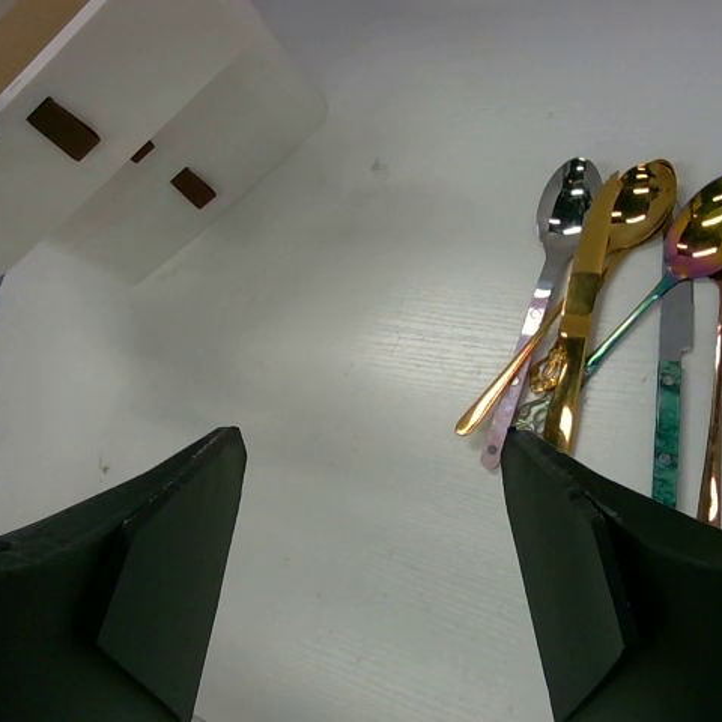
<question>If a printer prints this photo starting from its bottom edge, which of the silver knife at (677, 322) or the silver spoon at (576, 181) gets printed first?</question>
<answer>the silver knife</answer>
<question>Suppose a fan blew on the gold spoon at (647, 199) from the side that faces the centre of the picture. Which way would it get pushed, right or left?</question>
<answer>right</answer>
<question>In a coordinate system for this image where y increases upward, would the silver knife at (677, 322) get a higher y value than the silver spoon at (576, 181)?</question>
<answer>no</answer>
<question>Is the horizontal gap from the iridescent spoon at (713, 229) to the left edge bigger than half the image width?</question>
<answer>yes</answer>
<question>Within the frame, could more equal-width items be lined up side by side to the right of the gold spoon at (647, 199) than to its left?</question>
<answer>no</answer>
